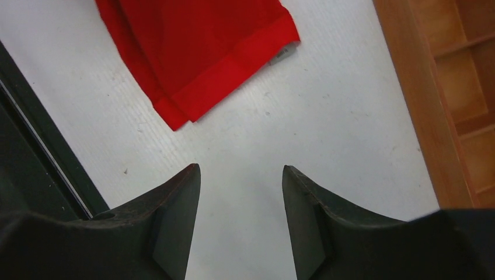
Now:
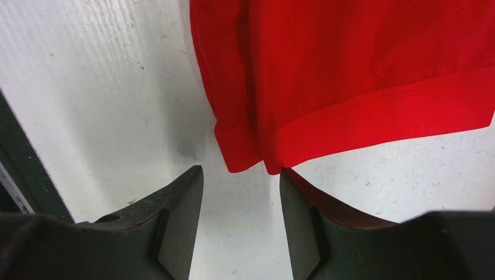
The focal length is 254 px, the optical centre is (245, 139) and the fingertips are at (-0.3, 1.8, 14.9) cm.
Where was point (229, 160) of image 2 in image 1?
[169, 122]
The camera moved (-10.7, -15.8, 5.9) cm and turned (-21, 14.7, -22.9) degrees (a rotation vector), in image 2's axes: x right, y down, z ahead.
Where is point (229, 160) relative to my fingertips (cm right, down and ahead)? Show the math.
Match in image 1: (169, 122)
Lens distortion: small
Without the rotation = (169, 122) rotated by (21, -14.7, 22.9) degrees = (114, -38)
Disparity in y = -38 - 160 = -198 px
Pixels from centre = -38 - 139 = -177 px
Depth = (focal length * move down - pixels from centre * move ahead) / disparity = (254 * (-15.8) - (-177) * 5.9) / (-198) = (-4013.2 - (-1044.3)) / (-198) = -2968.9 / (-198) = 15.0 cm
Right of the camera = (x - centre x) * depth / focal length = (229 - 245) * 15.0 / 254 = -0.9 cm
Down from the camera = (y - centre y) * depth / focal length = (160 - 139) * 15.0 / 254 = 1.2 cm
Offset = (right, down, depth) - fingertips = (-0.9, 1.2, 15.0) - (-0.3, 1.8, 14.9) = (-0.6, -0.6, 0.1) cm
Between the fingers? maybe
